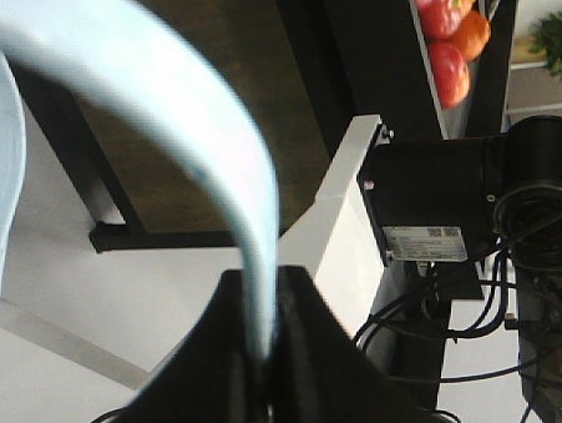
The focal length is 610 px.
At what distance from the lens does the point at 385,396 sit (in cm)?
7.7

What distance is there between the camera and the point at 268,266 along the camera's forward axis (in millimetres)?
90

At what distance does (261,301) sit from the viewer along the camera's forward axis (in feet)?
0.30

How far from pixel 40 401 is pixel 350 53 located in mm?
767

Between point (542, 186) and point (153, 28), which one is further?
point (542, 186)

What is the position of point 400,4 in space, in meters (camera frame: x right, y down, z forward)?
(0.141, -0.244, 0.711)

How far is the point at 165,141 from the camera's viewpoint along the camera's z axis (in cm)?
7.7

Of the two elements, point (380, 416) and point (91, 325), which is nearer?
point (380, 416)

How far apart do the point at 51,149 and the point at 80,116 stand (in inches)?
6.29

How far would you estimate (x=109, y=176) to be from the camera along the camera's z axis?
120.0cm

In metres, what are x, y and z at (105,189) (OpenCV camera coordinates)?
(-0.365, -0.046, 1.268)

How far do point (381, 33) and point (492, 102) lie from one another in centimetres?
75.1

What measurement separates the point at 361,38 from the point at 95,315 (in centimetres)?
87.9

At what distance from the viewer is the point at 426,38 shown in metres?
0.91

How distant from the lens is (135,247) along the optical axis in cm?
129.8

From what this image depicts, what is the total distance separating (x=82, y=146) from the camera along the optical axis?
1.18 meters

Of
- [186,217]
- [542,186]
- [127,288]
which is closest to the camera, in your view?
[542,186]

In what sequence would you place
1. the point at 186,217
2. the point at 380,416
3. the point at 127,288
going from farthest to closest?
the point at 127,288, the point at 186,217, the point at 380,416

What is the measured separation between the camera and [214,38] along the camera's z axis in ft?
2.89

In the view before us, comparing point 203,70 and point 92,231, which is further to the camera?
point 92,231

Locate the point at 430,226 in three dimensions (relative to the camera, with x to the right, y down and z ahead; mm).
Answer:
(116, 11, 485)

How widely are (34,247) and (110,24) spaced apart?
48.21 inches

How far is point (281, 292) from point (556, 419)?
44.3 cm
